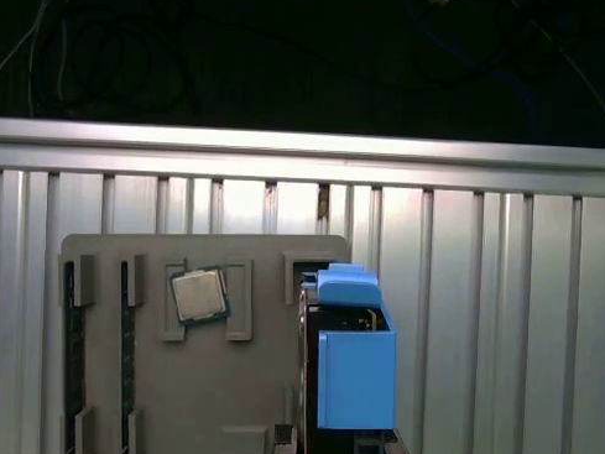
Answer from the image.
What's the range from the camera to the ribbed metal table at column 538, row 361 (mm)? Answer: Depth: 369 millimeters.
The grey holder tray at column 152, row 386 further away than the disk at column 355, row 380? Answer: Yes.
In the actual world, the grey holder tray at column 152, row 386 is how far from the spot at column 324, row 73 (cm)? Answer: I get 99.5 centimeters.
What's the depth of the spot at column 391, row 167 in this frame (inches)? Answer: Around 14.7 inches.
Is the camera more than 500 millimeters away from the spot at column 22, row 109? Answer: Yes.
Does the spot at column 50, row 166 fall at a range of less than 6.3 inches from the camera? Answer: No.
